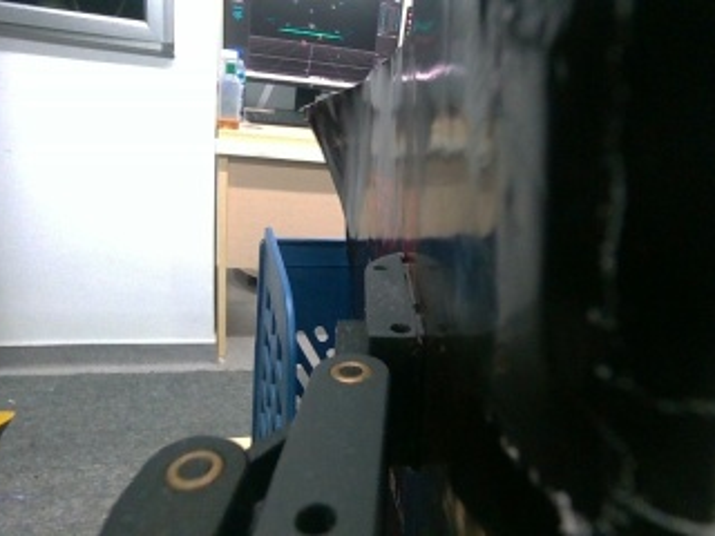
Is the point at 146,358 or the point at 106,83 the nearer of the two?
the point at 106,83

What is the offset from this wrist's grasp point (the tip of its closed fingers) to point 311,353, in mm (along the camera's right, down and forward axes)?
(-35, 36, 134)

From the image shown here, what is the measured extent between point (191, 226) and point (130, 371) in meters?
0.509

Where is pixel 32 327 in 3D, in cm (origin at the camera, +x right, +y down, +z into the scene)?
(-96.8, 17.6, 145.2)

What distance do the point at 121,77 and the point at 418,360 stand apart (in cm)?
140.8

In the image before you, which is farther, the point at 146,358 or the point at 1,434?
the point at 146,358

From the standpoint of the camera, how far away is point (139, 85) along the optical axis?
49.89 inches

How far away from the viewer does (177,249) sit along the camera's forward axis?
146.1 cm

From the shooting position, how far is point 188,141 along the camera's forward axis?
1.348 m

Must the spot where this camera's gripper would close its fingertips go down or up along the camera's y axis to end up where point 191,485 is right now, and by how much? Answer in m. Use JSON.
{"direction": "down", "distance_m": 0.018}

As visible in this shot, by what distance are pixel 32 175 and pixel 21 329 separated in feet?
1.563

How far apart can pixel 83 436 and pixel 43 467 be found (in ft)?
0.389

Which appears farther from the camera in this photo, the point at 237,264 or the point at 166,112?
the point at 237,264

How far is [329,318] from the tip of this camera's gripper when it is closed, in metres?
0.132

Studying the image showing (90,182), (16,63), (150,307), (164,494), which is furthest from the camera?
(150,307)

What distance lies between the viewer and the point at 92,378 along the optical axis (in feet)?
4.864

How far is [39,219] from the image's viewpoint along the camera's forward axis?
133.9 cm

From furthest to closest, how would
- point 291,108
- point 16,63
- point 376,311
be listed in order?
1. point 291,108
2. point 16,63
3. point 376,311

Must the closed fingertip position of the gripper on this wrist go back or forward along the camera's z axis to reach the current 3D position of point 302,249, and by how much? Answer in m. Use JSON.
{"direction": "forward", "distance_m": 0.109}

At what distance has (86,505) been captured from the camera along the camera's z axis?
108.0 centimetres

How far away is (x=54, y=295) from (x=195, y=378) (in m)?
0.474

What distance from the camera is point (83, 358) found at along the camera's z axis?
4.986 feet

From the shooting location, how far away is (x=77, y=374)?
1.496 meters

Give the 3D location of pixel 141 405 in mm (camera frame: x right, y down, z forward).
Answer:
(-618, 395, 1398)

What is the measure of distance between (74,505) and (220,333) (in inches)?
25.17

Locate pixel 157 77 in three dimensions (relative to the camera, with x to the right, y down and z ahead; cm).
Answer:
(-52.1, -49.8, 126.8)

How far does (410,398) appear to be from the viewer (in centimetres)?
8.9
